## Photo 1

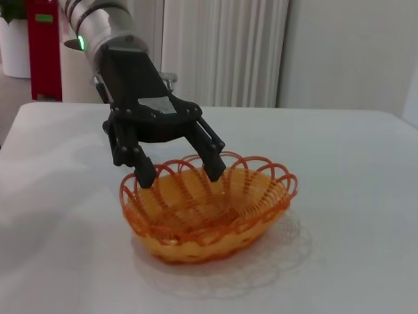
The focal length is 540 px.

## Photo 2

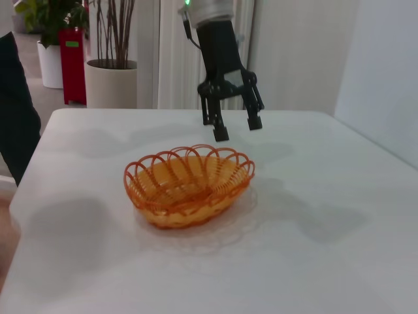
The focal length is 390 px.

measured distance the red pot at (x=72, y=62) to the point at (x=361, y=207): 3.121 metres.
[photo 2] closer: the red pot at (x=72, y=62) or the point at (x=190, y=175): The point at (x=190, y=175).
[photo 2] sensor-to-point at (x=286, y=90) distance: 1.187 metres.
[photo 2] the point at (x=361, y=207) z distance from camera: 0.507 metres.
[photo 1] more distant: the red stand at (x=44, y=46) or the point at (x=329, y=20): The red stand at (x=44, y=46).
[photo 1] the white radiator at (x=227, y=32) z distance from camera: 1.628 metres.
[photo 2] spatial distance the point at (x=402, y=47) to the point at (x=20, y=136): 1.101 metres.
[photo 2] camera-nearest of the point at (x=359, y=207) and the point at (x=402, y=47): The point at (x=359, y=207).
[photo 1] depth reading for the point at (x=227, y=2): 1.595 metres.
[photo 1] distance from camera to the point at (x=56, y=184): 0.563 metres.
